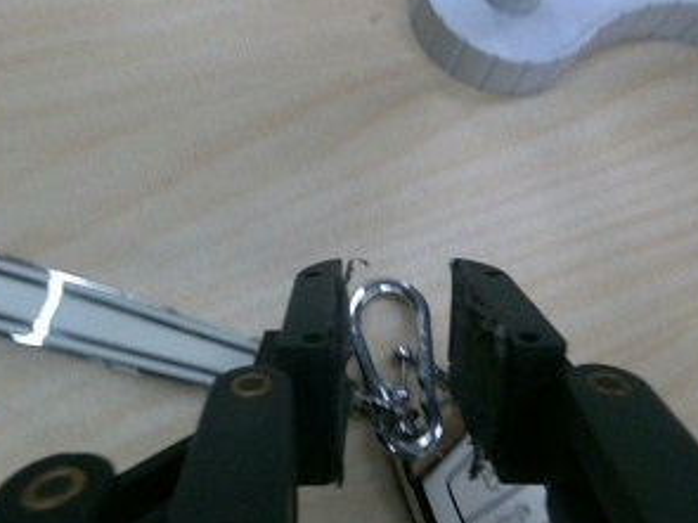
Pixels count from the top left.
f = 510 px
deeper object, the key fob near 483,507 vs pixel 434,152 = Pixel 434,152
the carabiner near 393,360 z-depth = 126 millimetres
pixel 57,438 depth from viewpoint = 122 millimetres
